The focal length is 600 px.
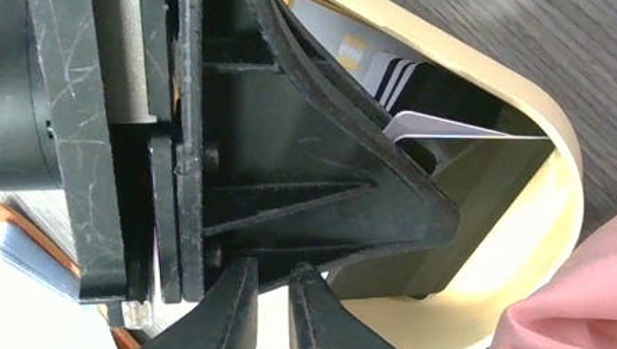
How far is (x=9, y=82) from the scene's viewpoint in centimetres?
11.5

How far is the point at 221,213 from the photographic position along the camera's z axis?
0.457 ft

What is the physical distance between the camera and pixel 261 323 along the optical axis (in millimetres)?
292

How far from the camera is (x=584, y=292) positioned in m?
0.146

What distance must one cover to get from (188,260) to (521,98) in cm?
10.1

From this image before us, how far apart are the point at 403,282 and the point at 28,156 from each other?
0.151 metres

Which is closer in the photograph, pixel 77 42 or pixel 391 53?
pixel 77 42

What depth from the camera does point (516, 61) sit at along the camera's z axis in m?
0.210

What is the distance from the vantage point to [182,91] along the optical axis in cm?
11.5

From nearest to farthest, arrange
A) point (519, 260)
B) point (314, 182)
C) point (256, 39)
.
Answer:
point (256, 39) → point (314, 182) → point (519, 260)

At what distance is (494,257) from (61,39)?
0.175 meters

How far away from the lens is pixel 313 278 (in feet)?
0.417

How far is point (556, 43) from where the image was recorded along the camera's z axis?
20.4 centimetres

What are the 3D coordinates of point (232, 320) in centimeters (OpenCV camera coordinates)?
(-1.3, 2.5, 10.0)

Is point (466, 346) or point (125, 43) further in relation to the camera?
point (466, 346)

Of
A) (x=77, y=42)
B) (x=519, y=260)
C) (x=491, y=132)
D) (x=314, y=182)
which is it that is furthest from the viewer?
(x=519, y=260)

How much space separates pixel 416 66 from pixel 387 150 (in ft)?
0.207

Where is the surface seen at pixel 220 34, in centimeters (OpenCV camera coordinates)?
(-1.8, -2.9, 12.3)

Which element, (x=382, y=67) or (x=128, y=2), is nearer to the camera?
(x=128, y=2)

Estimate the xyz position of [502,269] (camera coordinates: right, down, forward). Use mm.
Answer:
(71, 35, 223)

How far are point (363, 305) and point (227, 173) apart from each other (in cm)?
11.1

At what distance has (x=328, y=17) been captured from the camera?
22.4 centimetres

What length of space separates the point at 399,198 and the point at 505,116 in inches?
2.34
